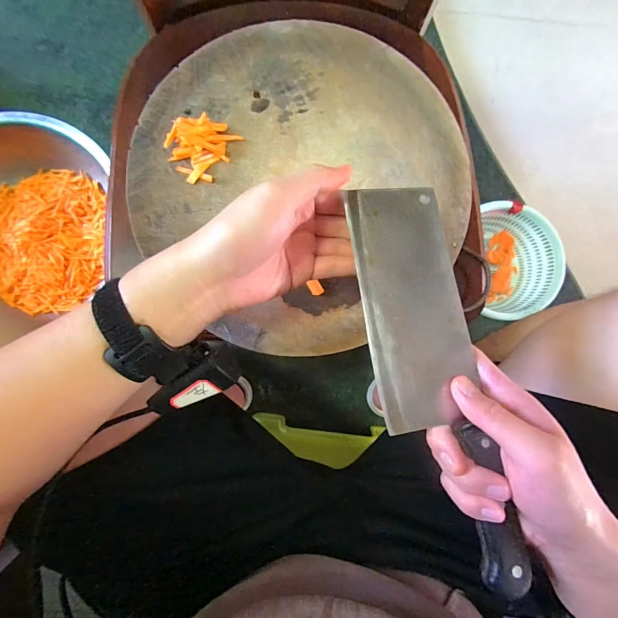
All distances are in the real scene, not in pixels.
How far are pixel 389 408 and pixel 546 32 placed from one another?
1.270 metres

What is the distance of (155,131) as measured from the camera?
342 mm

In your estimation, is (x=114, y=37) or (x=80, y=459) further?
(x=114, y=37)

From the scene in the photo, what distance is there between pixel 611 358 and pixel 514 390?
16.8 cm

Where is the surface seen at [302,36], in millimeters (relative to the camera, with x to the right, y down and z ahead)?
(-7, -286, 355)

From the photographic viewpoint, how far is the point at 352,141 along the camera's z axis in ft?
1.133

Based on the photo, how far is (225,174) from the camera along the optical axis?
34.0 cm

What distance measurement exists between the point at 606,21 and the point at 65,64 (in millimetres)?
1451

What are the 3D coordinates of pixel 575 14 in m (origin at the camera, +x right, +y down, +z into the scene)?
(0.763, -0.845, 0.970)

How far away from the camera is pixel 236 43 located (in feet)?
1.148

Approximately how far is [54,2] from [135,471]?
3.877 feet

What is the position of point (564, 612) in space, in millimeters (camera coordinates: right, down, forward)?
(186, 221, 246)

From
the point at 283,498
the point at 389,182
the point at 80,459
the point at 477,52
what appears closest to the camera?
the point at 80,459

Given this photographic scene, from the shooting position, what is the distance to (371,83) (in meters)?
0.351

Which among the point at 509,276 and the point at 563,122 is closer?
the point at 509,276

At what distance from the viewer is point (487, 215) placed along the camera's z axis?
0.775m

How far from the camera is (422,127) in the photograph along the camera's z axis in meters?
0.348

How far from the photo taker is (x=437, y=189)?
348 millimetres

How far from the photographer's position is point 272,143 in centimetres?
34.7

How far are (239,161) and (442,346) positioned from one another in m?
0.262

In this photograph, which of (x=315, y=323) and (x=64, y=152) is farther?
(x=64, y=152)

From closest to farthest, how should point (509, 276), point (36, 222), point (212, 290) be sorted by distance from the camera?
point (212, 290), point (36, 222), point (509, 276)

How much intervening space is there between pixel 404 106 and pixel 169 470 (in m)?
0.445
